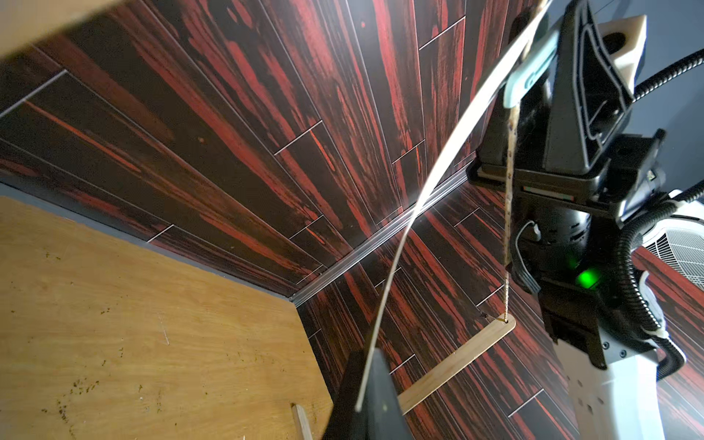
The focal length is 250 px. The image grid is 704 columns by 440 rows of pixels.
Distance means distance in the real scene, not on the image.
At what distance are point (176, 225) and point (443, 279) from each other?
697mm

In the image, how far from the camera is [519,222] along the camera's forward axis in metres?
0.207

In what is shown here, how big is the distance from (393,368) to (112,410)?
614mm

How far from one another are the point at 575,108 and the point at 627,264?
12.5 cm

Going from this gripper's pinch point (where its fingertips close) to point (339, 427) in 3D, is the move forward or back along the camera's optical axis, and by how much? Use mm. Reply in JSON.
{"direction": "back", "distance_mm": 34}

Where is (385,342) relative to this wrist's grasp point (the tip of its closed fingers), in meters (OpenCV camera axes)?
(0.076, 0.288, 0.650)

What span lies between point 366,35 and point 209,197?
0.380 metres

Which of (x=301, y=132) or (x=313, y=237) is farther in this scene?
(x=313, y=237)

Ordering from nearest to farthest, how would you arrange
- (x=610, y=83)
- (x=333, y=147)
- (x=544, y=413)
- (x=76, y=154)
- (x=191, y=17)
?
(x=610, y=83), (x=191, y=17), (x=76, y=154), (x=333, y=147), (x=544, y=413)

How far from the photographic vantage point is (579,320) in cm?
21.4

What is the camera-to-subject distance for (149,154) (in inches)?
14.18

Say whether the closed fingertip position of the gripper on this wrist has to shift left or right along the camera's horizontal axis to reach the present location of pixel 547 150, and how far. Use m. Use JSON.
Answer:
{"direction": "right", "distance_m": 0.108}

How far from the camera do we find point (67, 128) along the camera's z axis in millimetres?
299

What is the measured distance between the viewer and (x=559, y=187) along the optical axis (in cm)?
15.0

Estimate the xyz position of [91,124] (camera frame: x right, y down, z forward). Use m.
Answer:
(-0.336, -0.115, 0.307)

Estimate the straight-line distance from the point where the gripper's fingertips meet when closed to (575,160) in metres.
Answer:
0.146

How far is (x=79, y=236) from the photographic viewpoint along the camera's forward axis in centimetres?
33.8

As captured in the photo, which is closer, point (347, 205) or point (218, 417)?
point (218, 417)

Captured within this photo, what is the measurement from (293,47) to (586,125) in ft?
1.200

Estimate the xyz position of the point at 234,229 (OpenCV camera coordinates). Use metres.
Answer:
(-0.275, 0.014, 0.538)

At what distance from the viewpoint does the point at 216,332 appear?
1.487 feet

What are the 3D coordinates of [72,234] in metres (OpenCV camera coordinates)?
(-0.387, 0.014, 0.330)

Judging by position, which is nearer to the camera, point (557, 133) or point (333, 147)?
point (557, 133)

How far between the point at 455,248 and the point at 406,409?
1.595 feet

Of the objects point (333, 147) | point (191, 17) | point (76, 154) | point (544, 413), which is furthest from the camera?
point (544, 413)

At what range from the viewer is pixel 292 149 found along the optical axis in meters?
0.470

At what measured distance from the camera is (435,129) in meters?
0.643
